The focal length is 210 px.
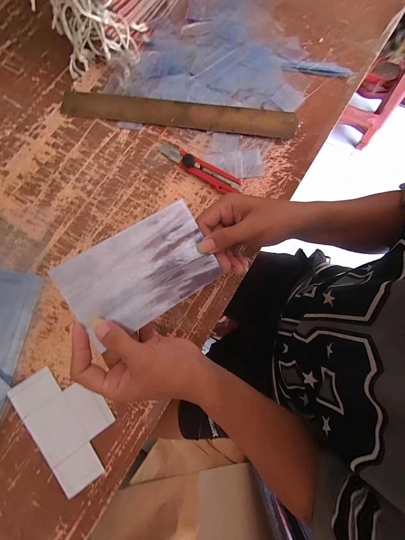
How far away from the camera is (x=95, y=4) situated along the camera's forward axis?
13.49 inches

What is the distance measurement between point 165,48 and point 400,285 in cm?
55.7

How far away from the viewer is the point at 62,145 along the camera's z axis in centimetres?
38.8

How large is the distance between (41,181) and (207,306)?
1.211 feet

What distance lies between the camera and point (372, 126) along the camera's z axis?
4.165ft

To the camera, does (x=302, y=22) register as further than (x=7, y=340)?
Yes

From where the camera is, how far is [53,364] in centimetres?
31.4

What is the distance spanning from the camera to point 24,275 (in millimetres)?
336

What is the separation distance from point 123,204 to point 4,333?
0.895 feet

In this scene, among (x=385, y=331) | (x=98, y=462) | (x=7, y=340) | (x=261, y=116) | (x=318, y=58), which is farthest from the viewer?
(x=318, y=58)

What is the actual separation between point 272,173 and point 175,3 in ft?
1.427

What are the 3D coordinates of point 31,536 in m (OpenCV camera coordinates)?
(-0.225, 0.351, 0.274)

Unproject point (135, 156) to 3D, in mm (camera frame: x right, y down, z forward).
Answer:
(-123, -207, 381)

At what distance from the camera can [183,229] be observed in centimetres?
25.5

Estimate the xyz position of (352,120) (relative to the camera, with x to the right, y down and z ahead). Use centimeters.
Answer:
(89.8, -89.6, 125.0)

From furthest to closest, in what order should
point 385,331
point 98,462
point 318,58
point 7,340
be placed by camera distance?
point 318,58 > point 7,340 > point 98,462 > point 385,331

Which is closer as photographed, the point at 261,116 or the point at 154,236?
the point at 154,236

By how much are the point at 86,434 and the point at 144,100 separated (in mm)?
559

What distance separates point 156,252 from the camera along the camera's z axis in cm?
24.8

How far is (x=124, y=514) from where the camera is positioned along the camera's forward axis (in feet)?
2.117

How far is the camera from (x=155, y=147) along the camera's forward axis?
0.383 metres

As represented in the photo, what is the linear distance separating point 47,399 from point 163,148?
0.443m

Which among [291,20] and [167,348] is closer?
[167,348]
